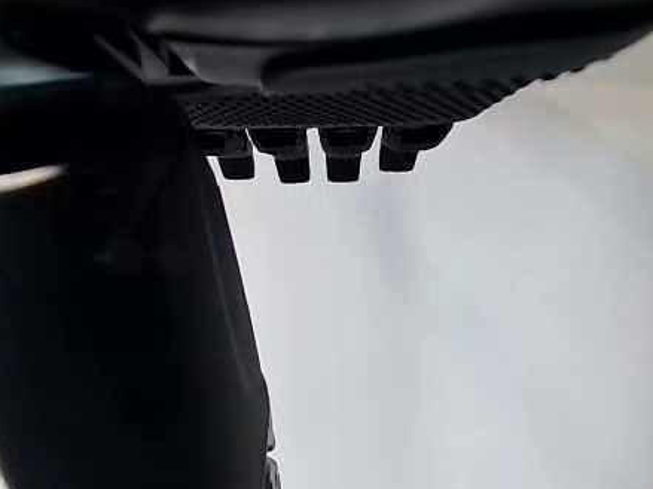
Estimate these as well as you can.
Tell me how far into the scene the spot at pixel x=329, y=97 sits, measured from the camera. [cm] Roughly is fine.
Its depth is about 7 cm.
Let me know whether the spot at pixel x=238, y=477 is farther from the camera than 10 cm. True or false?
False
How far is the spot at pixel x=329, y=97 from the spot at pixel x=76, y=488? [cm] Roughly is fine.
Around 6 cm, point to point.
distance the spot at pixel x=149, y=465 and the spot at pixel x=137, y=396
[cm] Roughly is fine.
About 1 cm apart.
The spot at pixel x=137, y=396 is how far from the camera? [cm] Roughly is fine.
I'd estimate 5 cm.
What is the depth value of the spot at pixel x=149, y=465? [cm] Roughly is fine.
About 6 cm from the camera.
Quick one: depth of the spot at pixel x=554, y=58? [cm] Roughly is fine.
I'd say 5 cm.
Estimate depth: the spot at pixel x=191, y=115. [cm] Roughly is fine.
About 7 cm from the camera.
